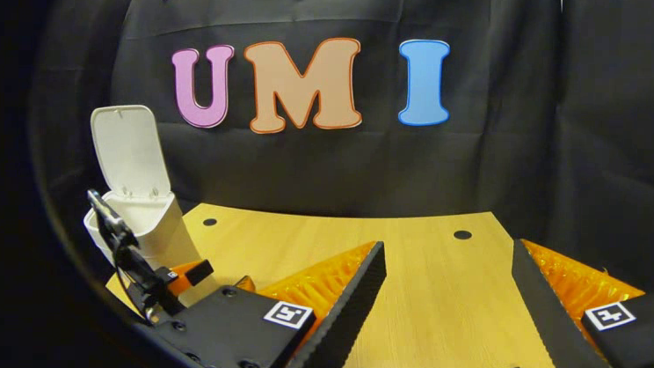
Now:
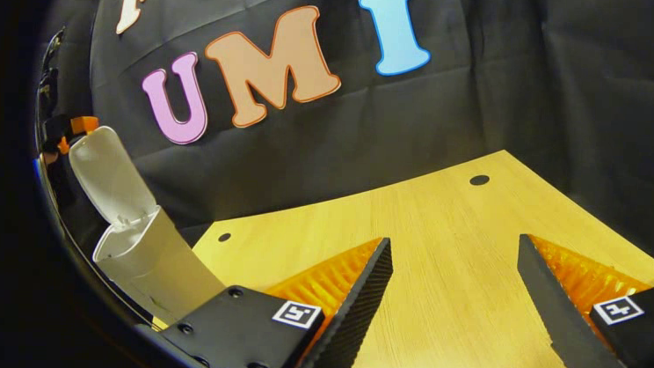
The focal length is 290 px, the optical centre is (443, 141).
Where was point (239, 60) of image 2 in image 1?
[273, 70]
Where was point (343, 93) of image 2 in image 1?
[361, 130]
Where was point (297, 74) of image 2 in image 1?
[323, 100]
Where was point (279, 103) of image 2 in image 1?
[299, 122]
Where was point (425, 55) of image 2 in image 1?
[444, 115]
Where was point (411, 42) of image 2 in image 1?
[436, 100]
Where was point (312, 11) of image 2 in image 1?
[354, 45]
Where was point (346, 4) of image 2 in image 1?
[387, 47]
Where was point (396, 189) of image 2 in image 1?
[383, 225]
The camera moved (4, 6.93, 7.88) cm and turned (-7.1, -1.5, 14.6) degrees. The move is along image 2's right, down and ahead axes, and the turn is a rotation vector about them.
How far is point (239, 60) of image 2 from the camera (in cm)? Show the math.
Match in image 1: (273, 70)
Lens distortion: too large to triangulate
Depth by eye ≈ 66.5 cm
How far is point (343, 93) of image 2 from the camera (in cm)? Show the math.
Match in image 1: (361, 130)
Lens distortion: too large to triangulate
Depth by eye ≈ 77.9 cm
